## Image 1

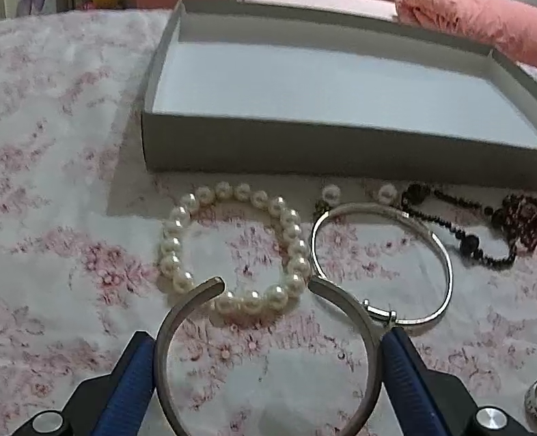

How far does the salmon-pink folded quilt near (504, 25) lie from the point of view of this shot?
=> 1.083 metres from the camera.
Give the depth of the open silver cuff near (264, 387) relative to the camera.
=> The open silver cuff near (264, 387) sits about 0.138 metres away.
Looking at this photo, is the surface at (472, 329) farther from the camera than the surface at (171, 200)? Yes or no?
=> no
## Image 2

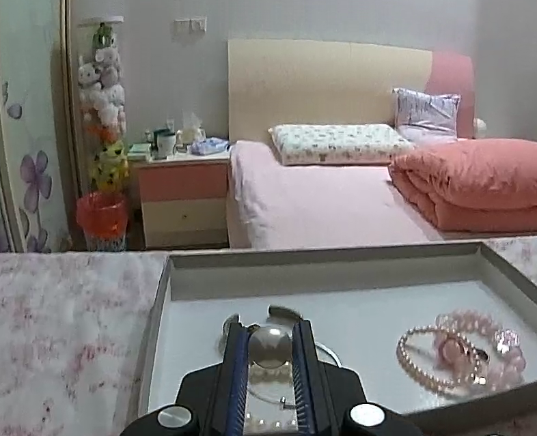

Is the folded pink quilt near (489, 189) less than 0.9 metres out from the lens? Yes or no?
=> no
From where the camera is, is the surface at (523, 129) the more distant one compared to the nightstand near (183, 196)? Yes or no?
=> yes
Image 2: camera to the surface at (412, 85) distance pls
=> That's 2.236 metres.
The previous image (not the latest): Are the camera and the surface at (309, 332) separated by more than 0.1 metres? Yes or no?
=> yes
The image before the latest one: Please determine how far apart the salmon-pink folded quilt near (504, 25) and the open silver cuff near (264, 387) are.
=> About 1.375 metres.
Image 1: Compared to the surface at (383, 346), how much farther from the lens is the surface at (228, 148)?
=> By about 0.096 metres.
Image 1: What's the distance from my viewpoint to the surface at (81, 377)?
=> 0.131 metres from the camera.
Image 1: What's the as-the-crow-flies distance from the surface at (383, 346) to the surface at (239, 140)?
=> I get 0.127 metres.
